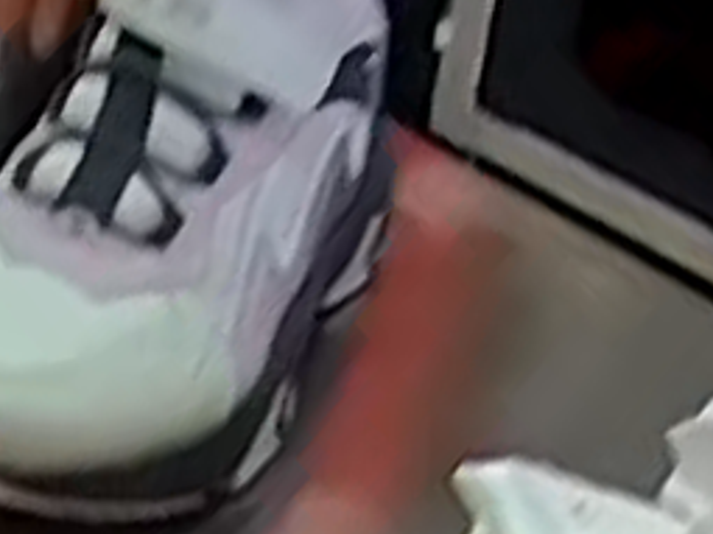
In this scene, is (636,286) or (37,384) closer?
(37,384)

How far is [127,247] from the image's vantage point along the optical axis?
1.717 feet

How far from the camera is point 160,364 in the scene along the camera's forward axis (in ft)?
1.67

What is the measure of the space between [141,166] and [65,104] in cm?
3.1

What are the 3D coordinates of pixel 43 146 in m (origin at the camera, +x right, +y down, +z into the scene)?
(-0.084, -0.032, 0.534)

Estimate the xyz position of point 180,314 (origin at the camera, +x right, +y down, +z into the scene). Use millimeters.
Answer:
(-45, 12, 514)

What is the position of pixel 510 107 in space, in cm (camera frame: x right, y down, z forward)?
(14.7, -15.5, 197.7)

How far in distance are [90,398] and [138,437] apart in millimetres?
18

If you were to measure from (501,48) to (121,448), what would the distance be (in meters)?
1.48

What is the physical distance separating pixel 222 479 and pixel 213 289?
5.1cm

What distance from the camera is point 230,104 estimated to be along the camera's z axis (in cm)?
53.3

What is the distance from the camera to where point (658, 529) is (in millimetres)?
534

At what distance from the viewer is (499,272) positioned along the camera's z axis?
0.67 meters

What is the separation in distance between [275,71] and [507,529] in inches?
5.50

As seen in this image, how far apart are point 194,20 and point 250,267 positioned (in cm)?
7.0

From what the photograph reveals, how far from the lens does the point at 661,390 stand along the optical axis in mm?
655

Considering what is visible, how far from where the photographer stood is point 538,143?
198.0cm

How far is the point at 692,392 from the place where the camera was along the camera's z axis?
2.127ft

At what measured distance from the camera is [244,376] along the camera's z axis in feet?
1.75

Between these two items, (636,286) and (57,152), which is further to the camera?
(636,286)
